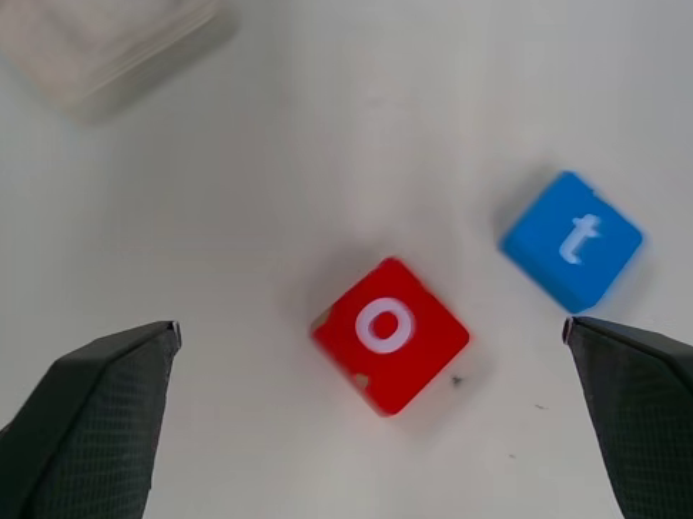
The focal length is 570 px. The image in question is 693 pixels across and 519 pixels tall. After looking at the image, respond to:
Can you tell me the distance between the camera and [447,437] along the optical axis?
167 millimetres

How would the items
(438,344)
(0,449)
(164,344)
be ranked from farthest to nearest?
(438,344), (164,344), (0,449)

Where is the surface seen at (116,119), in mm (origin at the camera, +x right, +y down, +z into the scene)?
(-77, -47, 191)

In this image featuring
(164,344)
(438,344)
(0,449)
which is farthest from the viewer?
(438,344)

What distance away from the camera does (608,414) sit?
0.089 metres

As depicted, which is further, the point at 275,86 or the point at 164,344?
the point at 275,86

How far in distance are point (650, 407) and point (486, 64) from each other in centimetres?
14.0

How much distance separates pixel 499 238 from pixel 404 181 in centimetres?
3.7

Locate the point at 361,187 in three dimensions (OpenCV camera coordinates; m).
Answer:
(0.005, -0.023, 0.185)

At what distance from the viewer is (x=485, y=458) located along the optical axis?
0.543 feet

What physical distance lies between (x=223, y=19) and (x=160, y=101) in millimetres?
35

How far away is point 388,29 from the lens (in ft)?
0.623

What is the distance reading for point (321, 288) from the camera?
180mm

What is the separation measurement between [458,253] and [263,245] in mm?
63

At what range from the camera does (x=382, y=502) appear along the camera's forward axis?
0.162 metres

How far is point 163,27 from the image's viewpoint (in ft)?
0.623

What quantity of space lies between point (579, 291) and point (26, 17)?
0.647 ft

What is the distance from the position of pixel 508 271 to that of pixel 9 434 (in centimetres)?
15.4

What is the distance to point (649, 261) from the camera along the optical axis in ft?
0.573

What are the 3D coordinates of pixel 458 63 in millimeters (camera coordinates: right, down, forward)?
(37, -64, 188)

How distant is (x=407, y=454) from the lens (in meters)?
0.165

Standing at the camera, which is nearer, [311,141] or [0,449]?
[0,449]

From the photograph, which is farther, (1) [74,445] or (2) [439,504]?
(2) [439,504]
